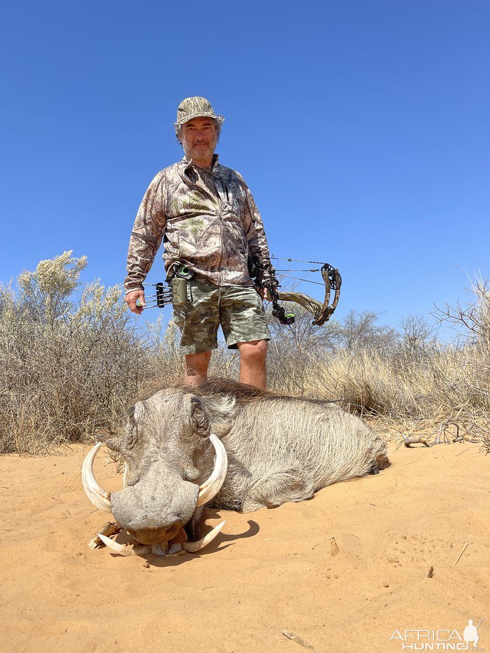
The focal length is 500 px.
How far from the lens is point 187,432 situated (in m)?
2.94

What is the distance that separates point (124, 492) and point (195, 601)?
0.62 meters

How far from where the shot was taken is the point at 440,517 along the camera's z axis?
2688mm

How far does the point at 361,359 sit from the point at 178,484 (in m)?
6.13

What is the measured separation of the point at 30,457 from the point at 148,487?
3552 millimetres

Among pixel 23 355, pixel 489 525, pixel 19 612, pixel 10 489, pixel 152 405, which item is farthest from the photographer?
pixel 23 355

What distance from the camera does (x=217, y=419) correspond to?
11.2ft

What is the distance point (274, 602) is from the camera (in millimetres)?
2012

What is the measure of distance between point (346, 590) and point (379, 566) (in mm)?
237

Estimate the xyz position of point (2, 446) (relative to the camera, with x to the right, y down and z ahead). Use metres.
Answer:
(-2.69, 1.33, 5.52)

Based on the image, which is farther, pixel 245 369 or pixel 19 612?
pixel 245 369

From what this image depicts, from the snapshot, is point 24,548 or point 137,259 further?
point 137,259

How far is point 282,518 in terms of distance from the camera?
303 cm

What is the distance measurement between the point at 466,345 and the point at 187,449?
514 cm

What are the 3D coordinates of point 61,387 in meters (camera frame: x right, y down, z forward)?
(-2.25, 0.75, 6.11)

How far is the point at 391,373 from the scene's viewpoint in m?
6.89

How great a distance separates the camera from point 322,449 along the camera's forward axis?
3.90 meters

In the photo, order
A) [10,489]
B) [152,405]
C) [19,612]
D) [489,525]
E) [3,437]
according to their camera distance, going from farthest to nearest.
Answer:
[3,437]
[10,489]
[152,405]
[489,525]
[19,612]

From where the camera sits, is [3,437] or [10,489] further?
[3,437]

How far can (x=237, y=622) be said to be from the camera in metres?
1.88

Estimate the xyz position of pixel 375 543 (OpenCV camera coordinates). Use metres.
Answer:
(0.64, 1.07, 2.46)

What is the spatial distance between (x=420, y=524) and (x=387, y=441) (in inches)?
96.3

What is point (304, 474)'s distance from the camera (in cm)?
364
